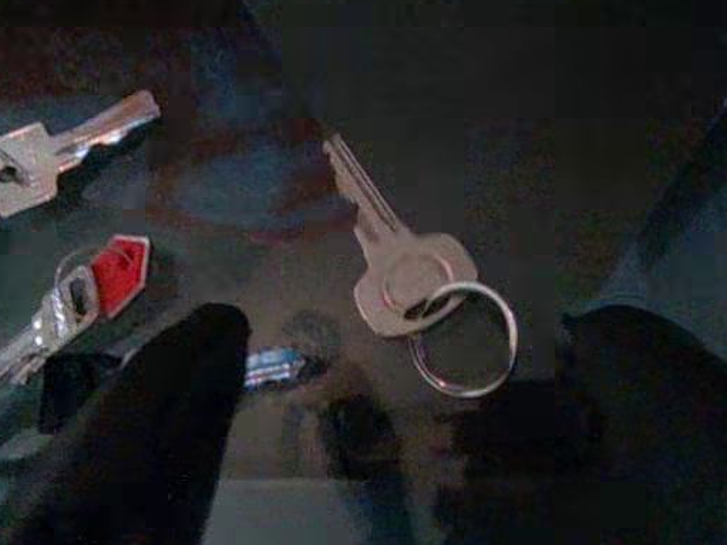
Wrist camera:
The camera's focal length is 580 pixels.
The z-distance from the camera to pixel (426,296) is 13 cm.
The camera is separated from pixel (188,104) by 16 cm.
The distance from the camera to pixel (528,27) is 14 cm.
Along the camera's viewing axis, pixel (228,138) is 16 cm out.
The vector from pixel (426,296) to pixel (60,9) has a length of 15 cm.
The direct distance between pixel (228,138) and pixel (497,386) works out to 10 cm.
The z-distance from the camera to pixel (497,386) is 13 cm.
